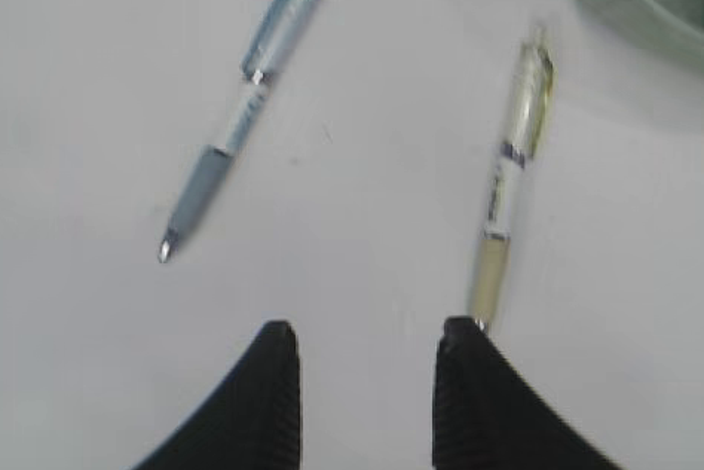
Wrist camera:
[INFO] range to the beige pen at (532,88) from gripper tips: 0.209 m.
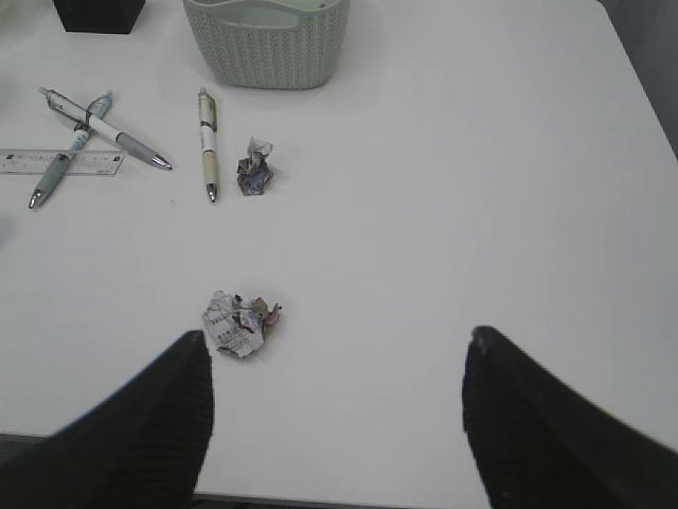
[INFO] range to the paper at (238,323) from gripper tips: 0.232 m.
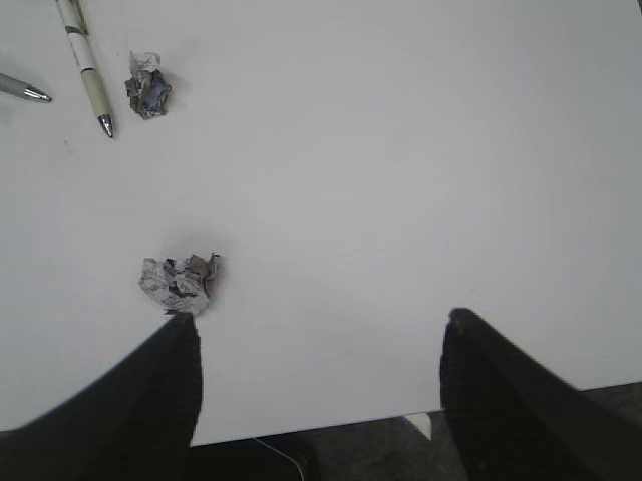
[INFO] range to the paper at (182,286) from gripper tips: 0.212 m.
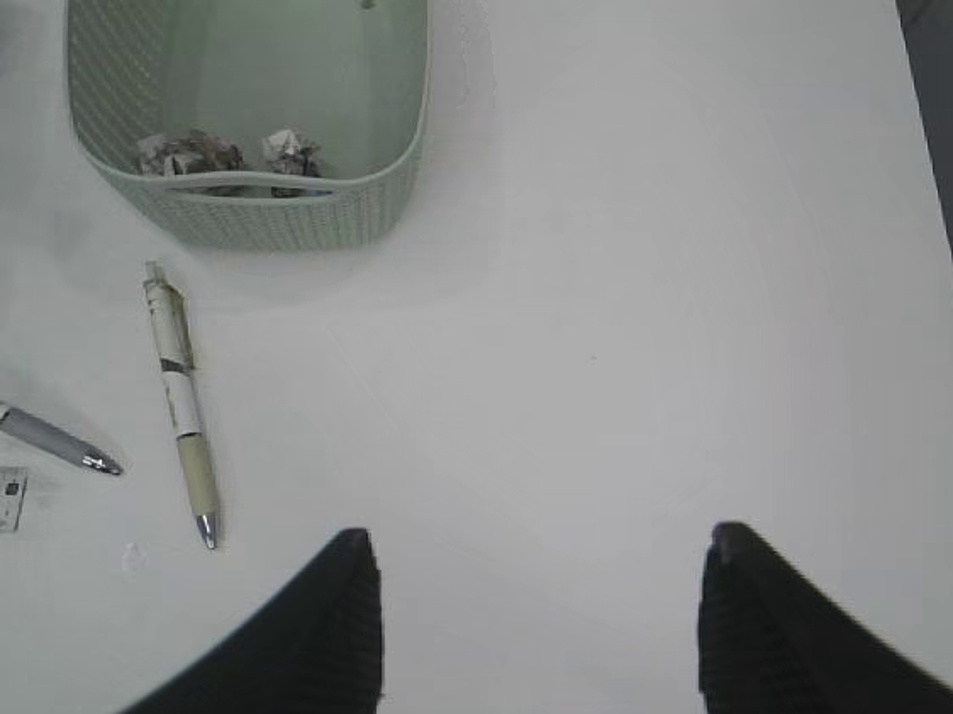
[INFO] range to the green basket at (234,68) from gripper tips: 0.440 m.
